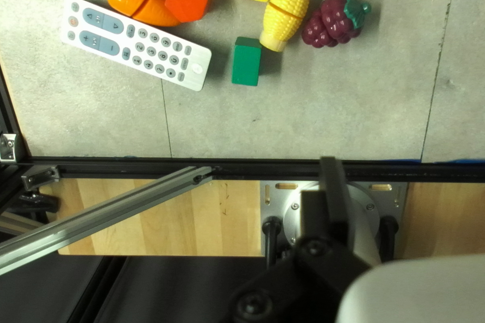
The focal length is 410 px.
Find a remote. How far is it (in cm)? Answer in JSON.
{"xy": [112, 35], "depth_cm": 41.8}
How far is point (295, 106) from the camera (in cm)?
47.8
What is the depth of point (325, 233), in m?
0.11
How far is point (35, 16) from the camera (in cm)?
43.0
